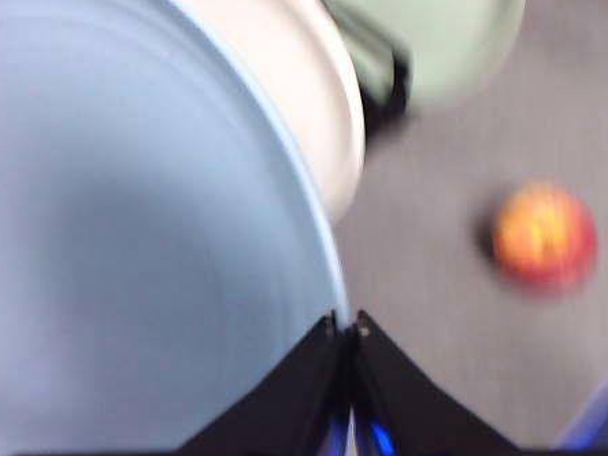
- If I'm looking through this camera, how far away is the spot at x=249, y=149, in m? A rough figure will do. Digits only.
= 0.15
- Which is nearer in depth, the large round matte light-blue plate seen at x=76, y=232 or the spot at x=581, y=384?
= large round matte light-blue plate seen at x=76, y=232
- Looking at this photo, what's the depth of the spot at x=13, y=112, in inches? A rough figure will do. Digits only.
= 7
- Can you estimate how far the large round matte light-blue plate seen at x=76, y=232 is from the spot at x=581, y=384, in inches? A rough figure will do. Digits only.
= 15
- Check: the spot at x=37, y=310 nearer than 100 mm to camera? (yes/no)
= No
